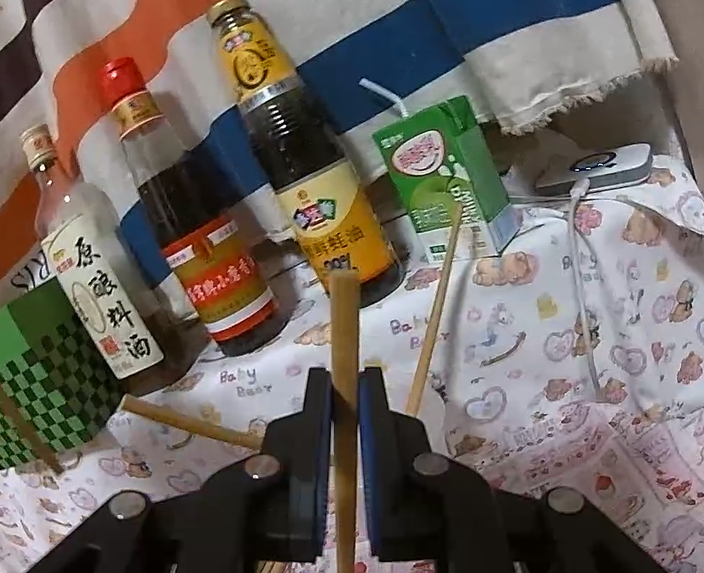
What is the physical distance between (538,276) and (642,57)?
0.17 meters

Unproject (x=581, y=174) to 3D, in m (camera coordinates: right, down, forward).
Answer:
(0.174, -0.082, 0.291)

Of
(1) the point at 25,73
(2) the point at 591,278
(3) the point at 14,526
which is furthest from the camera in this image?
(3) the point at 14,526

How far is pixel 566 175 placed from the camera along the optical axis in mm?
308

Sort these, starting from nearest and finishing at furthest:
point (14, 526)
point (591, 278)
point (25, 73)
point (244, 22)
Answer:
point (244, 22), point (591, 278), point (25, 73), point (14, 526)

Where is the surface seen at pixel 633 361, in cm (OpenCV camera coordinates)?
(21.9, 6.1, 28.8)

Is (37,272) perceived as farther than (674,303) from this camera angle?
Yes

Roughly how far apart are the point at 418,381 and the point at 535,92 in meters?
0.18

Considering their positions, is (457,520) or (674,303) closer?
(457,520)

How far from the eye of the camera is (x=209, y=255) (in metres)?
0.31

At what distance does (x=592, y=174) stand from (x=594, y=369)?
0.15 m

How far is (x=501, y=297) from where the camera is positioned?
0.29 meters

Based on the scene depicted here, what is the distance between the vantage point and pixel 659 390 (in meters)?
0.29

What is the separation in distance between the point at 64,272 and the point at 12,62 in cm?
24.5

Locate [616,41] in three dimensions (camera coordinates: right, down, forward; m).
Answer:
(0.178, -0.160, 0.220)

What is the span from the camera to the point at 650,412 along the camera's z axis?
0.29 m

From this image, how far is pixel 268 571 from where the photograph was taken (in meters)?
0.28

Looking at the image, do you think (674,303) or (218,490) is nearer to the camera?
(218,490)

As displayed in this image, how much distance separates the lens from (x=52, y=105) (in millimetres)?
341

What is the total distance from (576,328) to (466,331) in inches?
3.58

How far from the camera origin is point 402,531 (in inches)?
2.60

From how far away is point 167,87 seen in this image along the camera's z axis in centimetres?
32.3

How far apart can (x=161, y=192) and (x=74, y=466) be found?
27.4 cm
